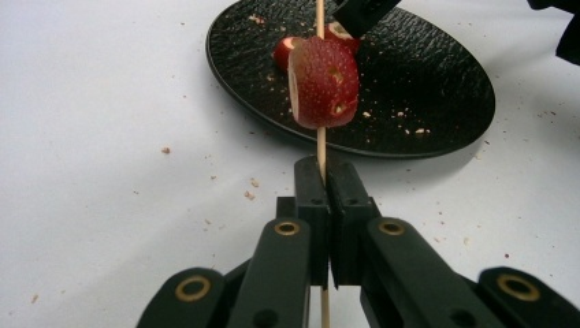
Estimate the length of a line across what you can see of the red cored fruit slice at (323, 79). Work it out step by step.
Physical size: about 2.3 cm
Opposite edges: (323, 40), (323, 126)
Size in pixels = 126 - 40 = 86 px
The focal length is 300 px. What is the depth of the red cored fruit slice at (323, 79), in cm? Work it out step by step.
Distance = focal length * physical size / size in pixels = 300 * 2.3 / 86 = 8.0 cm
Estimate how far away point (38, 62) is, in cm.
19.6
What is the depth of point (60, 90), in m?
0.183
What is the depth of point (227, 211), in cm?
14.6
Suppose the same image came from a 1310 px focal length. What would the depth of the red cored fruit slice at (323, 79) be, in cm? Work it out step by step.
Distance = focal length * physical size / size in pixels = 1310 * 2.3 / 86 = 35.0 cm
